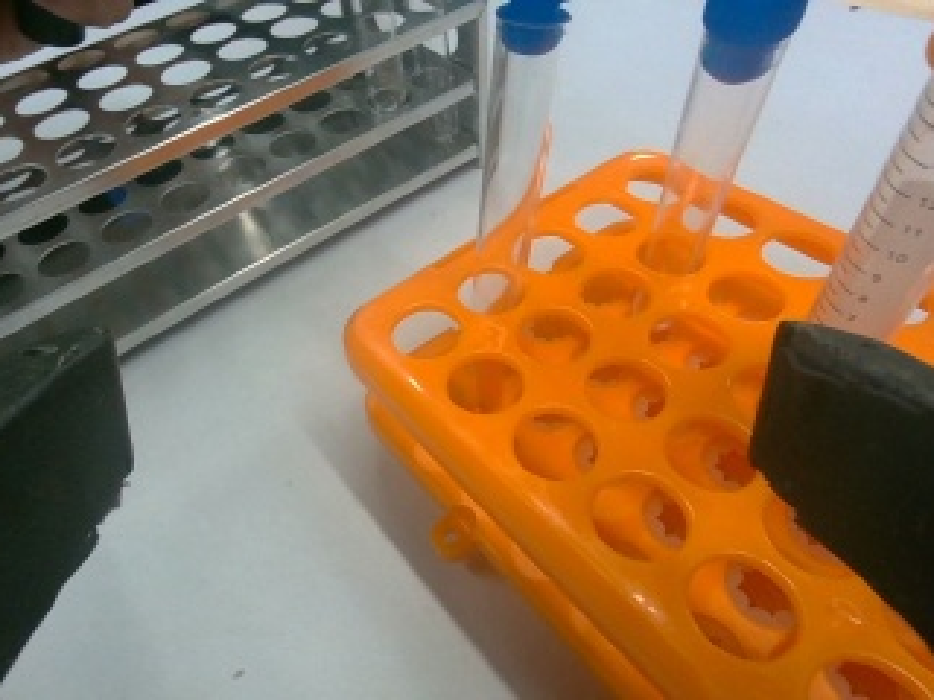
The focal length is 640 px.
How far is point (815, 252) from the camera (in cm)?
16.9
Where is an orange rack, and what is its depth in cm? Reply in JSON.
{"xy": [564, 401], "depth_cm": 14.3}
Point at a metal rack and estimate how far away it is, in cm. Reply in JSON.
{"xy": [51, 255], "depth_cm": 21.7}
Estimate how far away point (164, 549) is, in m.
0.185
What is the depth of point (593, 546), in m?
0.120
